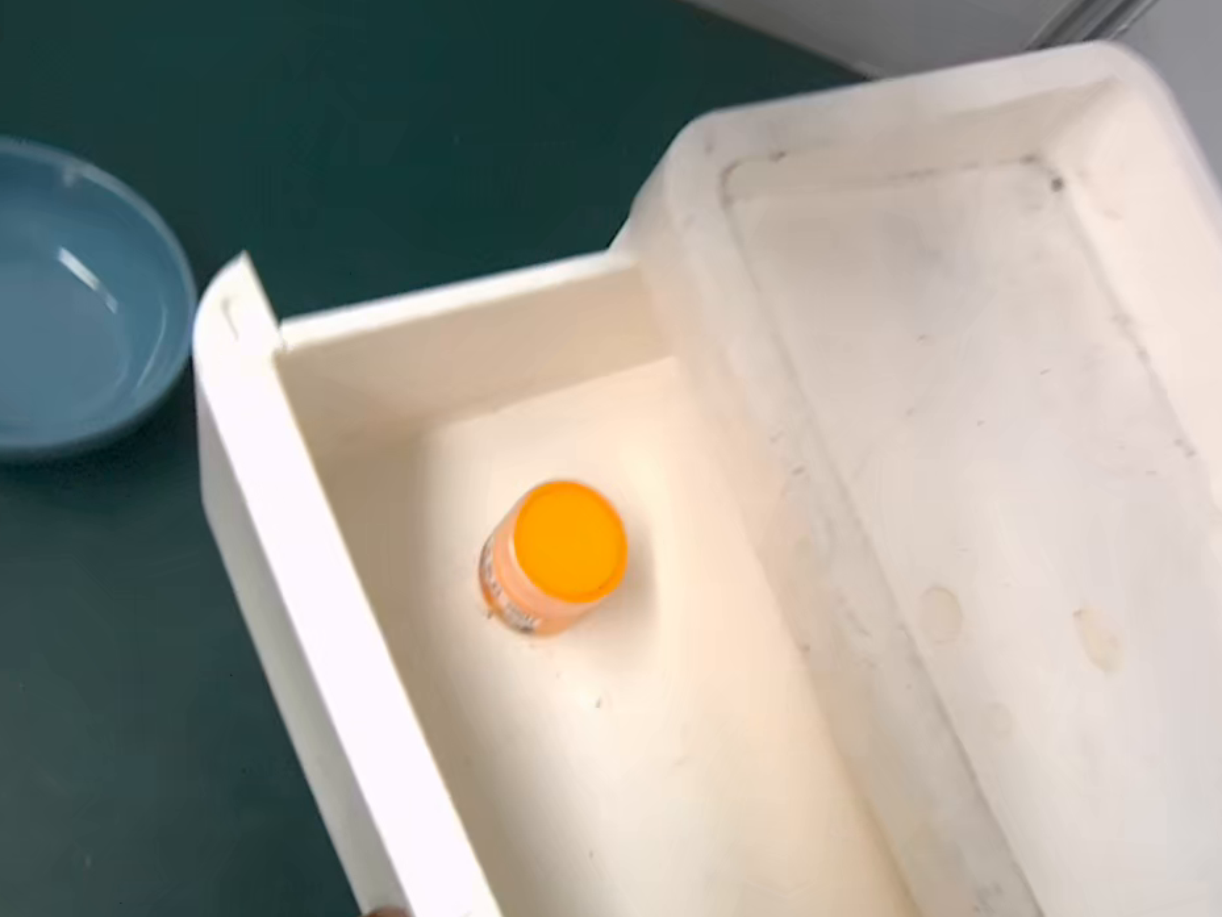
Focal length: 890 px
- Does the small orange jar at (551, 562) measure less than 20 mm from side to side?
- No.
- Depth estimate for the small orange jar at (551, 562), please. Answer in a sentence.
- That's 235 mm.
